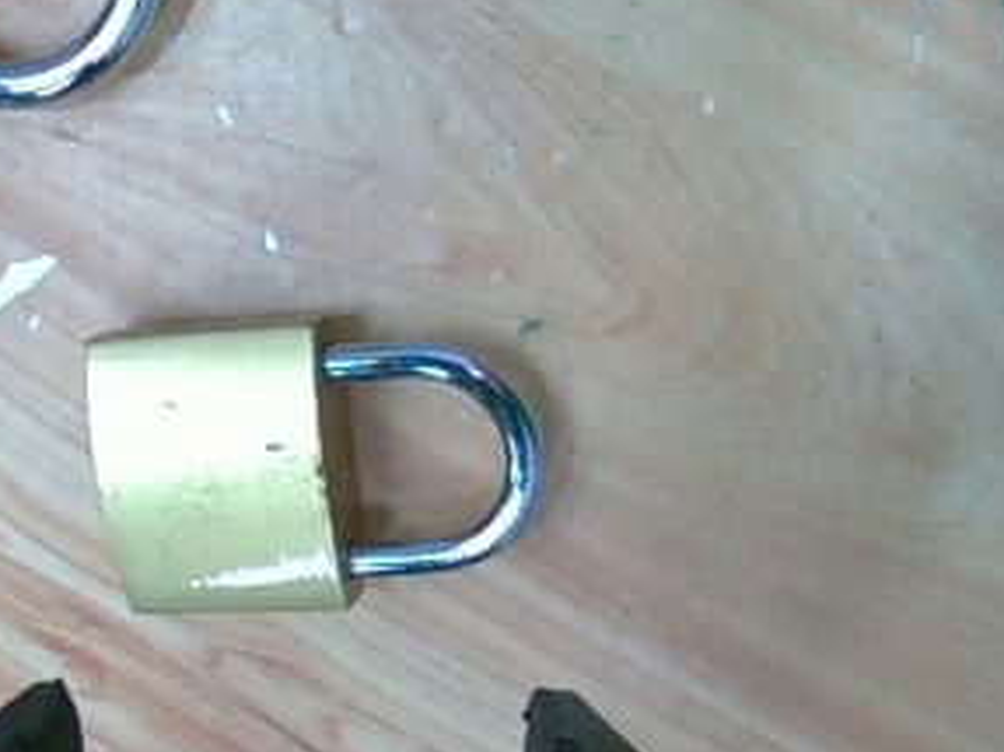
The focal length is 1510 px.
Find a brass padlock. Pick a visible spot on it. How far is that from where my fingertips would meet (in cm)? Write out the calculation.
Where the fingertips would meet: pixel (303, 728), depth ≈ 14.9 cm
Brass padlock: pixel (218, 431), depth ≈ 23.7 cm
Forward = object depth - fingertip depth = 23.7 - 14.9 = 8.8 cm
Right of the fingertips ≈ -1.7 cm
Down from the fingertips ≈ -3.5 cm
Distance = √(forward² + right² + down²) = √(8.8² + (-1.7)² + (-3.5)²) = 9.6 cm
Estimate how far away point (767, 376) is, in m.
0.230
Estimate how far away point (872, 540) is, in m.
0.234
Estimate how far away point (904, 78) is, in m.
0.211
